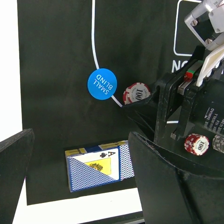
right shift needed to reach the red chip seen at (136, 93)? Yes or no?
yes

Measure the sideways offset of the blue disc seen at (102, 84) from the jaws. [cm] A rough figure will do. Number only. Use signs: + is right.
3

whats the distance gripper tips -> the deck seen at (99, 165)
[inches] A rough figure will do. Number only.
7

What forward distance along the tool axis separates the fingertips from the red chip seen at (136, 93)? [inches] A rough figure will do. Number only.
6

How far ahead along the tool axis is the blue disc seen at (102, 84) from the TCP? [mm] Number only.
144

